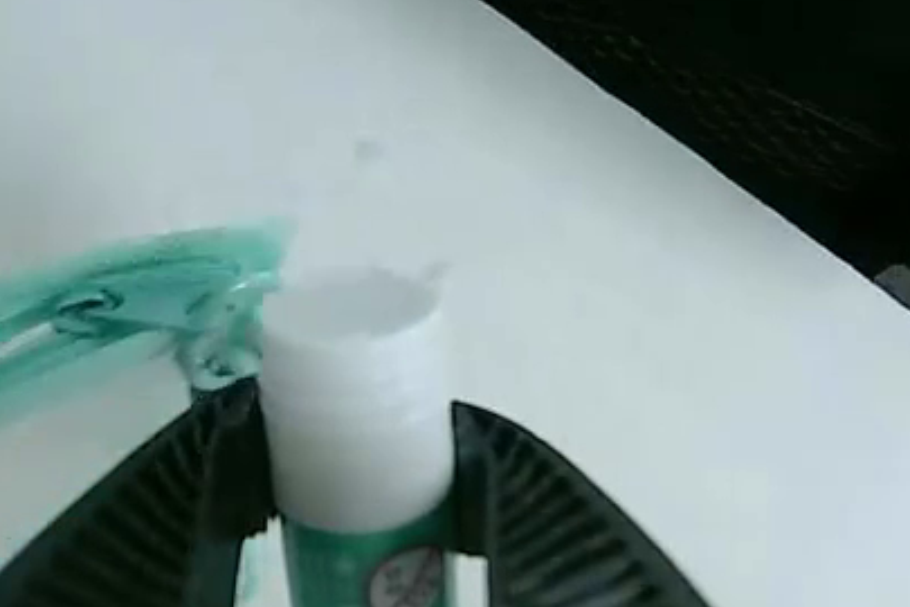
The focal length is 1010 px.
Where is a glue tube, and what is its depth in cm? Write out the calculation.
Pixel: (353, 354)
Edges: (283, 539), (448, 527)
Apparent span = √((448 − 283)² + (539 − 527)²) = 165 px
Physical span ≈ 2.1 cm
Depth = focal length × physical span / apparent span = 1010 × 2.1 / 165 = 12.9 cm
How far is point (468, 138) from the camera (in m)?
0.490
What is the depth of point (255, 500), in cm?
12.0
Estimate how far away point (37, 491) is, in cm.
36.7
